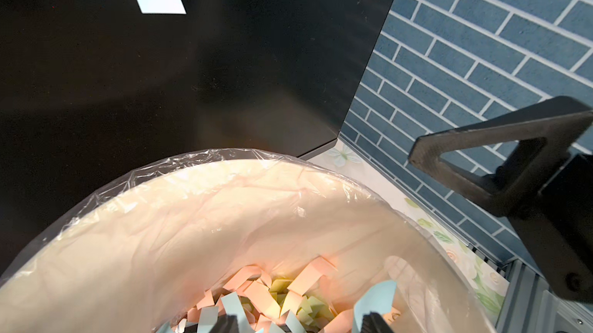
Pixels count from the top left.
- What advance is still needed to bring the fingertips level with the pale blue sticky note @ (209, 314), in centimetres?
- 11.9 centimeters
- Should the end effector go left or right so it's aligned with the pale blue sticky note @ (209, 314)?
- left
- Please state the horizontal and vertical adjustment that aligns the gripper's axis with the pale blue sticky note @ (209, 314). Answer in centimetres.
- left by 9.7 centimeters, down by 16.5 centimeters
